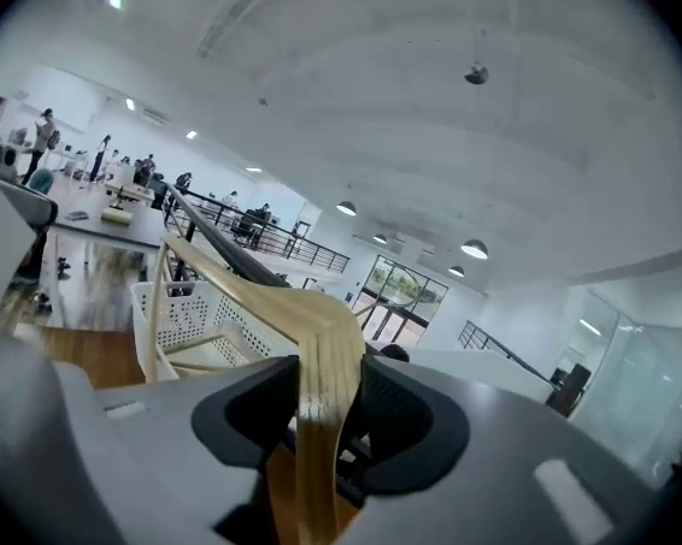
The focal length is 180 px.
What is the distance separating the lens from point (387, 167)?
12.785 feet

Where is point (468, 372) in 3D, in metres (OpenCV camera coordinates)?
(1.143, 0.899, 1.347)

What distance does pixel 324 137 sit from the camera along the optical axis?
376.7 cm

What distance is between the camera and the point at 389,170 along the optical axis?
3.937m

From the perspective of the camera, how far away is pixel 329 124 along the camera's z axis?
3264mm

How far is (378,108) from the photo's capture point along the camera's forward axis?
2.408m

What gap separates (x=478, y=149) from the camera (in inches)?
84.89

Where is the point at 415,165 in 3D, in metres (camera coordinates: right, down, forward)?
(1.569, -2.243, 3.372)

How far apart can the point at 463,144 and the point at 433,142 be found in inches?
20.69

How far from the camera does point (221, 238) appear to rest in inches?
28.09

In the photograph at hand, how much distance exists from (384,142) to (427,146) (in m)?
0.867

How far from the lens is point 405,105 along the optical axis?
6.918 feet

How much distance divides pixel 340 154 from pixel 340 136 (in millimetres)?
649

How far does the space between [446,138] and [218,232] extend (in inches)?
135.30

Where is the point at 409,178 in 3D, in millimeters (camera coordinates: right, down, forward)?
(1606, -2193, 3870)

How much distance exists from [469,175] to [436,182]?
0.789m

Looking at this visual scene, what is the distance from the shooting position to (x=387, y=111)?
93.64 inches

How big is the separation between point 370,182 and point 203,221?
4.840 m
